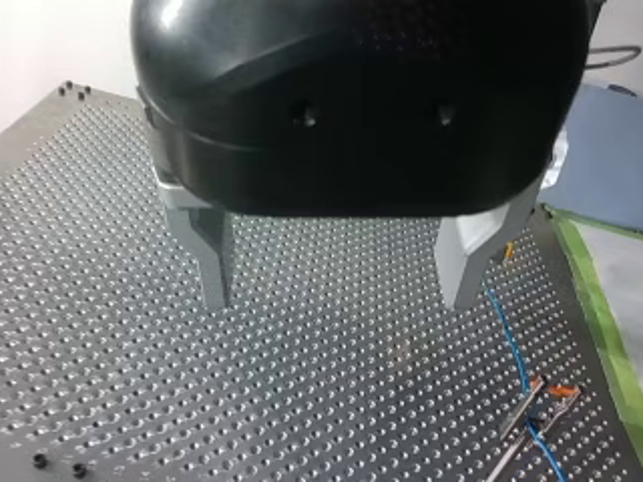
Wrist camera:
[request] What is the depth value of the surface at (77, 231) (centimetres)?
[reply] Looks like 67.9 centimetres.
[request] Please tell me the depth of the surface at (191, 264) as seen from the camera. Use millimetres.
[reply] Depth: 685 millimetres.
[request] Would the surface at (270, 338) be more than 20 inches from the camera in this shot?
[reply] yes
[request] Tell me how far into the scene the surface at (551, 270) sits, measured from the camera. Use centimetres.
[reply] It's about 87.5 centimetres away.
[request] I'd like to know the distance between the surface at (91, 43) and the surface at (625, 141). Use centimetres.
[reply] Just about 121.4 centimetres.
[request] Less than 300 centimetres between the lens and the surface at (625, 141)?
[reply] yes
